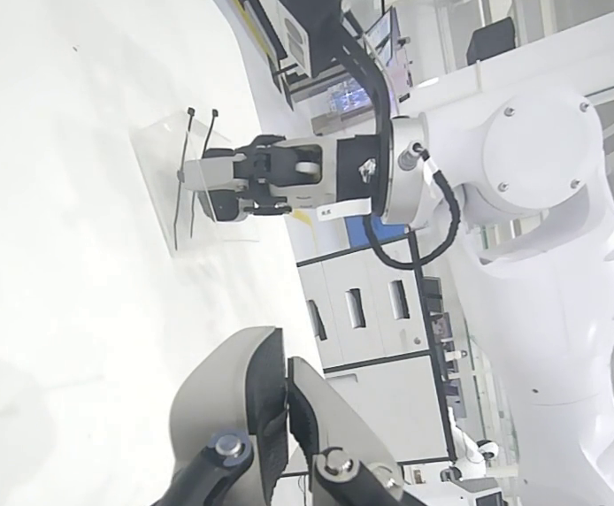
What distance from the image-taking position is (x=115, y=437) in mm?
191

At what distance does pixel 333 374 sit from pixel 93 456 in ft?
3.587

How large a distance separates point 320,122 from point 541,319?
14.389ft

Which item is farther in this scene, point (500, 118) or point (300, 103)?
point (300, 103)

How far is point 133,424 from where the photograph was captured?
0.677 feet

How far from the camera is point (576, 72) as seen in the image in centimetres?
365.5

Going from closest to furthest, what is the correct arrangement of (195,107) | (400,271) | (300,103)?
(195,107) < (400,271) < (300,103)

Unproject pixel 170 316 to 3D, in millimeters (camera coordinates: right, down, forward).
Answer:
(-100, 46, 281)

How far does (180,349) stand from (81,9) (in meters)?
0.232

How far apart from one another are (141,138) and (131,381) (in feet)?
0.621

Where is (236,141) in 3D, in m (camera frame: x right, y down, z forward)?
(-0.090, -0.134, 0.552)

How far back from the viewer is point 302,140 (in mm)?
317

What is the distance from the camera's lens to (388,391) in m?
1.195

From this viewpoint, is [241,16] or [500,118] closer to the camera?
[500,118]

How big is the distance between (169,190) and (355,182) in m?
0.151

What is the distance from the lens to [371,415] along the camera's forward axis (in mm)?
1207

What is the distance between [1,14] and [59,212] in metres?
0.098

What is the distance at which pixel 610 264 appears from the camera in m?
0.284

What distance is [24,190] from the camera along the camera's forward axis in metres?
0.199

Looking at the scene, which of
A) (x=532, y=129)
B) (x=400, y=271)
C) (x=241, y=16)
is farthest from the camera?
(x=241, y=16)

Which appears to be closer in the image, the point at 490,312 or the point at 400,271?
the point at 490,312

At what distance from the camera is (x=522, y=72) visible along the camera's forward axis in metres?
3.850

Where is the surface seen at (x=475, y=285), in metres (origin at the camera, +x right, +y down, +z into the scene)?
(0.125, 0.026, 0.305)
